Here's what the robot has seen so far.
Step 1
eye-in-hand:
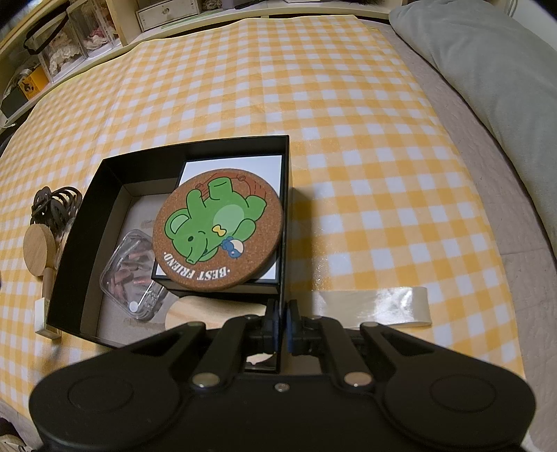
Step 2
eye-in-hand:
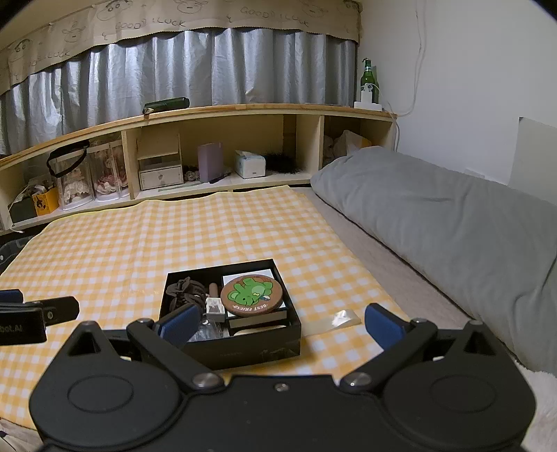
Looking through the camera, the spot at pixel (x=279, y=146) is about 110.6 cm away.
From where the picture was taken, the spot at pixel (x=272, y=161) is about 103.5 cm away.
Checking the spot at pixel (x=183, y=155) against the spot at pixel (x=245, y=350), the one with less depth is the spot at pixel (x=245, y=350).
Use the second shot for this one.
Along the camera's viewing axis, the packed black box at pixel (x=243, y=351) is 31.8 cm out.
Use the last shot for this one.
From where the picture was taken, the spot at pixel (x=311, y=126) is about 92.7 cm away.
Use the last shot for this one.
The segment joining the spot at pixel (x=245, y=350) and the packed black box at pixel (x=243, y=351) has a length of 0.4 cm.
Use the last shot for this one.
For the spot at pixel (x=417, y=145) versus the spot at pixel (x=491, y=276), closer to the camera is the spot at pixel (x=491, y=276).
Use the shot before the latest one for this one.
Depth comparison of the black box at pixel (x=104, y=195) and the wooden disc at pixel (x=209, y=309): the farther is the black box.
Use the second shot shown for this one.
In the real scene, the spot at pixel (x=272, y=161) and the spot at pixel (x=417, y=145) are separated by 58.8 cm, point to point.
